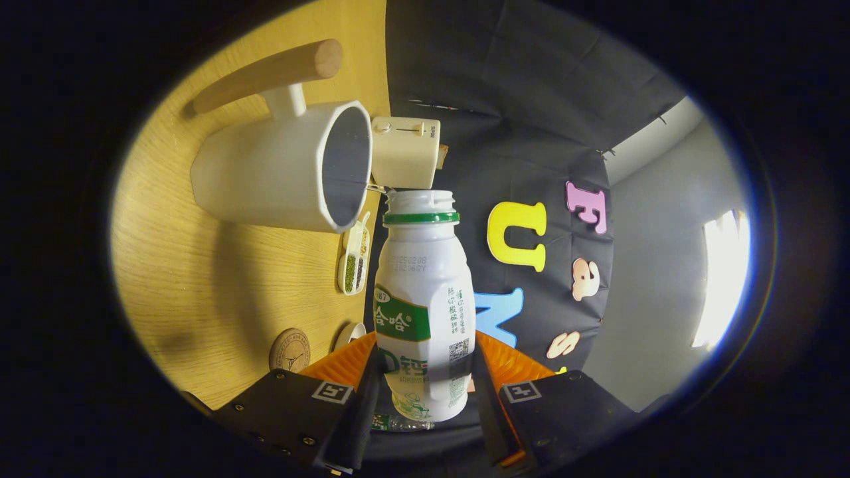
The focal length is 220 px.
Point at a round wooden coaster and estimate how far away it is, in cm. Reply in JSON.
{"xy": [290, 347], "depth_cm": 21.4}
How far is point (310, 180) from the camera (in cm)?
7.4
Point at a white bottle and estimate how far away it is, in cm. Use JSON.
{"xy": [423, 304], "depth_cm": 9.4}
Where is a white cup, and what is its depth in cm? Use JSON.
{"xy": [281, 168], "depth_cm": 7.1}
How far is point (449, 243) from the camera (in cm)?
10.3
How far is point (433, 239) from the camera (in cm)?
9.9
